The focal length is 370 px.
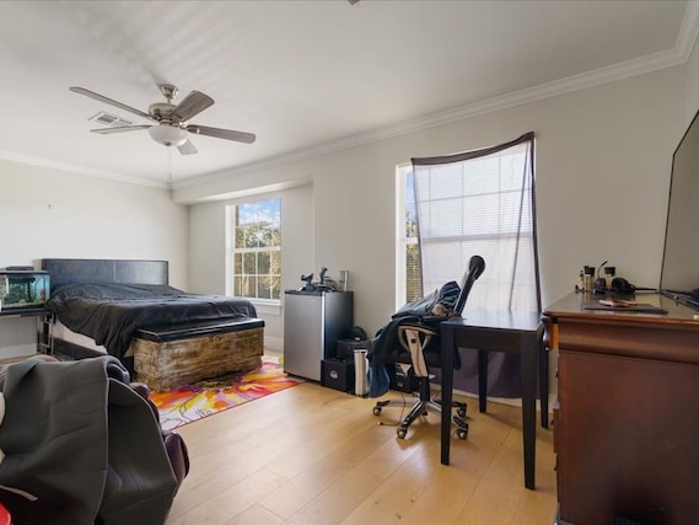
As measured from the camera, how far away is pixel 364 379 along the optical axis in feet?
10.5

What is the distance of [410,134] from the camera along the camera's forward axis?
3.55m

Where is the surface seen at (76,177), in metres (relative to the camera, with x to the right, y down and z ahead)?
(-3.69, -1.15, 4.79)

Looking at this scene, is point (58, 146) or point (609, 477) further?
point (58, 146)

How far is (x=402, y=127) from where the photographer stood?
11.6 feet

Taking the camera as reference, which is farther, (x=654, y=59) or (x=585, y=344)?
(x=654, y=59)

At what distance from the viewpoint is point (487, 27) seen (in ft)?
7.08

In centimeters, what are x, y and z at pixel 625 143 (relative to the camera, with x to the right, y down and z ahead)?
(190, -82, 260)

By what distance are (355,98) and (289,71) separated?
65cm

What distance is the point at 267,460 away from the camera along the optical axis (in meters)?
2.08

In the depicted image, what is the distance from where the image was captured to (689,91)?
7.74 ft

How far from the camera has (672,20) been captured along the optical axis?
2.13 meters

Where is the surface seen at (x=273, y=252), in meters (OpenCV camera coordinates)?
(-1.10, -0.14, 5.18)

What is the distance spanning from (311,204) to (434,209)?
6.05 ft

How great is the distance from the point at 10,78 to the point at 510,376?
14.4 ft

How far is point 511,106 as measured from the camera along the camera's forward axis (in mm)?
3024

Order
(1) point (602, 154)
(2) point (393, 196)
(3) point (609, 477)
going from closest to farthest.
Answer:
(3) point (609, 477)
(1) point (602, 154)
(2) point (393, 196)

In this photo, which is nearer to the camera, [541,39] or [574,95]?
[541,39]

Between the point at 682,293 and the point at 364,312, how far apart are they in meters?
2.56

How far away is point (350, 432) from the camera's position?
8.13 feet

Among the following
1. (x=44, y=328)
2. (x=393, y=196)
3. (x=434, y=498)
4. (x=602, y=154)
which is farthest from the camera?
(x=44, y=328)

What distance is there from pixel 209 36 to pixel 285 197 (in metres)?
2.82

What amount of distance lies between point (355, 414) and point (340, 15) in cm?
264
